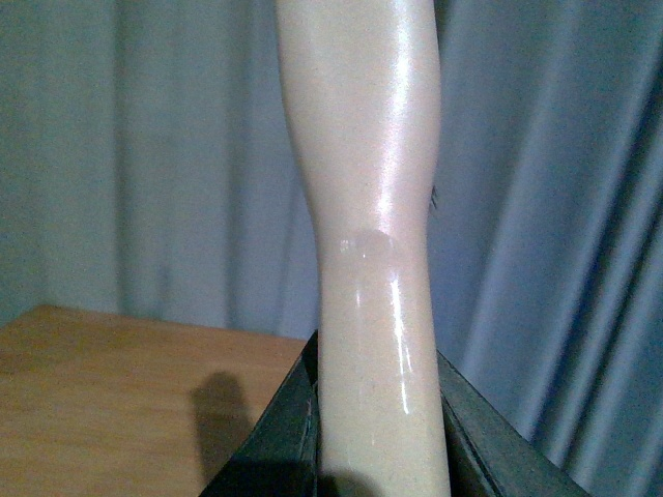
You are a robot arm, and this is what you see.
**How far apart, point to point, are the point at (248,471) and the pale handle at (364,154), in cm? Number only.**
6.0

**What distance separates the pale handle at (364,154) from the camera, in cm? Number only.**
8.4

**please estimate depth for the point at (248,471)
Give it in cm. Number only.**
5.9

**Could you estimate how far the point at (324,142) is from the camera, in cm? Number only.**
8.7

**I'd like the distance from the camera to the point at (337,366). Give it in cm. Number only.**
7.4

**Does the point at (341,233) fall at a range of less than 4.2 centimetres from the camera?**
No.

